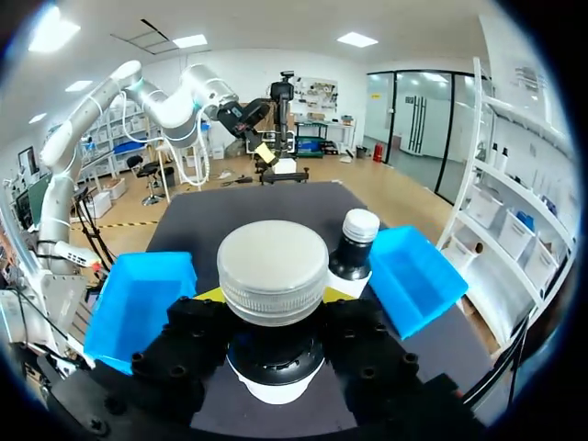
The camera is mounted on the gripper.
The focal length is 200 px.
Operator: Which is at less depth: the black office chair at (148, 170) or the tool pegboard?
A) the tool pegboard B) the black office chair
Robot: B
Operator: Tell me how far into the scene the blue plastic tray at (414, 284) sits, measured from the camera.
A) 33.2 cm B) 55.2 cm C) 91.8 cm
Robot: A
